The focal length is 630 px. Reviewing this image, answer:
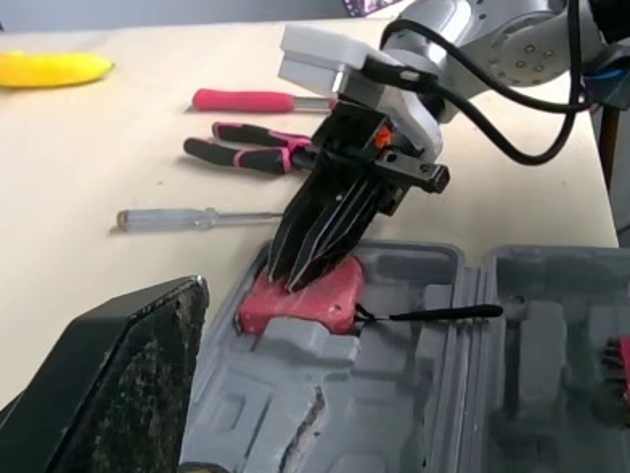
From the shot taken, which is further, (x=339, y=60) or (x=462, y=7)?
(x=462, y=7)

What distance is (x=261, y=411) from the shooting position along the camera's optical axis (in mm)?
277

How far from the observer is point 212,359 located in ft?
0.986

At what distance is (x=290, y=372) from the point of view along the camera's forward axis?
29.5 cm

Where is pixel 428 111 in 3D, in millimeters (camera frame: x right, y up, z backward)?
(57, 63, -313)

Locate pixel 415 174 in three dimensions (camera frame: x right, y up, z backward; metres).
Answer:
(0.051, 0.031, -0.314)

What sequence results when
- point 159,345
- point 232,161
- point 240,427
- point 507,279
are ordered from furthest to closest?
1. point 232,161
2. point 507,279
3. point 240,427
4. point 159,345

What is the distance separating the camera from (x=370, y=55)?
0.938 feet

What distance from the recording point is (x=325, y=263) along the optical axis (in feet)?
1.106

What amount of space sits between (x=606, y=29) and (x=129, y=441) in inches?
13.15

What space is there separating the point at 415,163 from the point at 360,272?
0.214 ft

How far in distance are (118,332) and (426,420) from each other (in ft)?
0.684

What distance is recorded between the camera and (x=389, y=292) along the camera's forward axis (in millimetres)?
331

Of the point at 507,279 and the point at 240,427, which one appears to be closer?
the point at 240,427

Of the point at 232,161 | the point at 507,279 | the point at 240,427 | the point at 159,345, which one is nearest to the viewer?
the point at 159,345

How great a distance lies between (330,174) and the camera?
0.333 meters

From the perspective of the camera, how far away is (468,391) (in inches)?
10.35

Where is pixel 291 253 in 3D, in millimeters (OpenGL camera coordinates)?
(-11, -9, -339)

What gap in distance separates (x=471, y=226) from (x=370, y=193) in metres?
0.086

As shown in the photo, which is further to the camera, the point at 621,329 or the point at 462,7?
the point at 462,7

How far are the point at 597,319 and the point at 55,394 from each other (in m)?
0.279

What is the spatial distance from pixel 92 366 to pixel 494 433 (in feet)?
0.705

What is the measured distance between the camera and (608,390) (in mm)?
260
